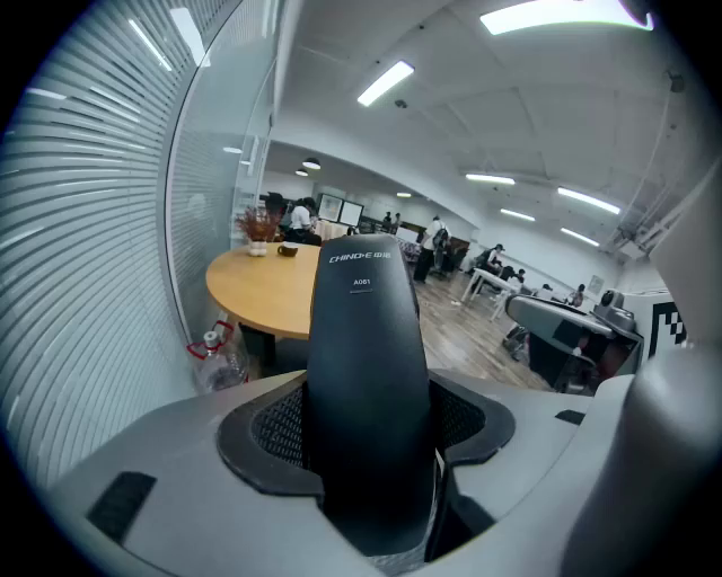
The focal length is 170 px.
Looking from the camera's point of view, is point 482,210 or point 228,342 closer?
point 228,342

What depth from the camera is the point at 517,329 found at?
1.994 m

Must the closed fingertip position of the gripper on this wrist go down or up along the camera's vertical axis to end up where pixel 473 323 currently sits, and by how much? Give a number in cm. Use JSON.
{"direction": "down", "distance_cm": 54.4}

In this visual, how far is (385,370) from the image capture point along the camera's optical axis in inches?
2.85

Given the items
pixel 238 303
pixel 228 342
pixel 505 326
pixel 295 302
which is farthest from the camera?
pixel 505 326

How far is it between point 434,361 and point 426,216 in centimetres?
538.5

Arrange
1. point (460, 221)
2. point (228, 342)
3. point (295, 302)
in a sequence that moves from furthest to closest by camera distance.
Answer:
point (460, 221)
point (228, 342)
point (295, 302)

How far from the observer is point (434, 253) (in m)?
3.322

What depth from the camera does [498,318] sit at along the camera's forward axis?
3136mm

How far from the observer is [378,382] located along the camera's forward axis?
7.0 cm

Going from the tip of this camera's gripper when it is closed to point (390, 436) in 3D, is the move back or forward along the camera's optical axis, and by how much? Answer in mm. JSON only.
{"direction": "back", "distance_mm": 49}

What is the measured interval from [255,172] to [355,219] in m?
1.873

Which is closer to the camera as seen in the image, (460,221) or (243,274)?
(243,274)

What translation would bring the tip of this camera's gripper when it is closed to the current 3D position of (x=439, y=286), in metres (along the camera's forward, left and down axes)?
(3.732, -1.791, -0.100)

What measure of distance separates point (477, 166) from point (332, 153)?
406.5 centimetres

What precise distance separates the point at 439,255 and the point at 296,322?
11.437 feet

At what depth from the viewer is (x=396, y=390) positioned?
0.069m

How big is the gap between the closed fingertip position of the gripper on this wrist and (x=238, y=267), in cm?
79.1

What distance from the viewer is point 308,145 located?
2.736 metres

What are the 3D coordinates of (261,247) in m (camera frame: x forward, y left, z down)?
(0.800, 0.534, -0.217)

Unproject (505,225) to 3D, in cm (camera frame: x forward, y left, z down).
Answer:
(489.5, -514.1, -227.7)

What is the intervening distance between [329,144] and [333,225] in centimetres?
194.6

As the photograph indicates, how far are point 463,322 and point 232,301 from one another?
292.7cm

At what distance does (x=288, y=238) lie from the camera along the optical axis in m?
2.397

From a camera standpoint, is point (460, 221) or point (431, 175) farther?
point (460, 221)

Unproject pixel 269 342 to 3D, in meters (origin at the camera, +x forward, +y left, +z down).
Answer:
(0.962, 0.590, 0.334)

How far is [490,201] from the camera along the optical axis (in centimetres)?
520.2
